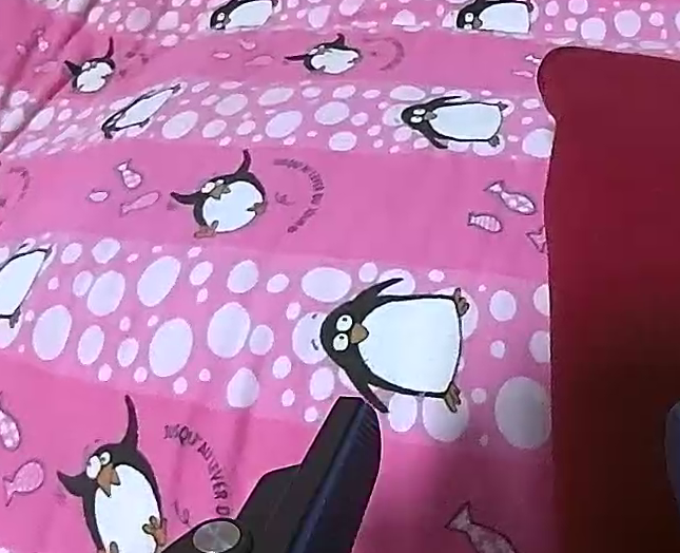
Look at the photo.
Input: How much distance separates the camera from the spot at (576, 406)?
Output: about 15.0 centimeters
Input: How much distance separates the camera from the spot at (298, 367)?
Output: about 22.6 centimeters
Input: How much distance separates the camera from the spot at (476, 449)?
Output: about 19.2 centimeters
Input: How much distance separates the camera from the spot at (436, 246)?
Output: about 25.0 centimeters
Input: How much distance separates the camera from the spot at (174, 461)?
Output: about 21.4 centimeters
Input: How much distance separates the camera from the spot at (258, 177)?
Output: about 30.3 centimeters
